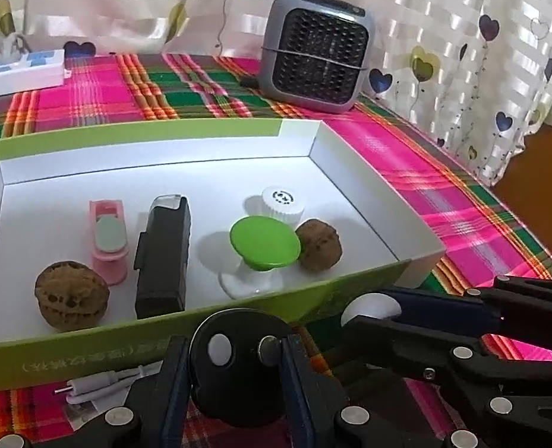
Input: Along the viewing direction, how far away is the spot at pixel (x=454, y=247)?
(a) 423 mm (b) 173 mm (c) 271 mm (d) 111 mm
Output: c
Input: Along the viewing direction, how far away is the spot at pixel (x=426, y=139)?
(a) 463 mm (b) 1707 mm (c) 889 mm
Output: a
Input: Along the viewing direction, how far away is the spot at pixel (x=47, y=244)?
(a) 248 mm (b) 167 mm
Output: b
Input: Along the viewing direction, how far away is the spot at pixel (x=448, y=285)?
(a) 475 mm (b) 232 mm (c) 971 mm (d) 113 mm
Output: b
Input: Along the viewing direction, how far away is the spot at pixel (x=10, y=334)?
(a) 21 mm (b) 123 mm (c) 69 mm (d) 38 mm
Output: b
